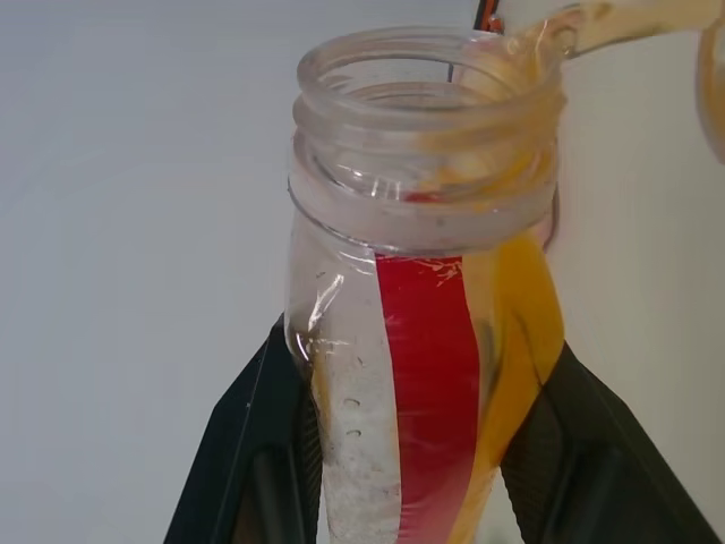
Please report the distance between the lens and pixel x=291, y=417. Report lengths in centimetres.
The range from the camera to pixel x=291, y=417 is 6 centimeters.

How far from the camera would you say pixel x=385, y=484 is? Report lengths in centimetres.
In this image, the depth of pixel x=385, y=484 is roughly 8 centimeters.

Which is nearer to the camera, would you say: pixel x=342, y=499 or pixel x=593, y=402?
Weighing pixel x=342, y=499 against pixel x=593, y=402 for camera distance, the nearer is pixel x=593, y=402.

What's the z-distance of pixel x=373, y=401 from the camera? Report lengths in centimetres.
The image puts pixel x=373, y=401 at a depth of 7 centimeters.

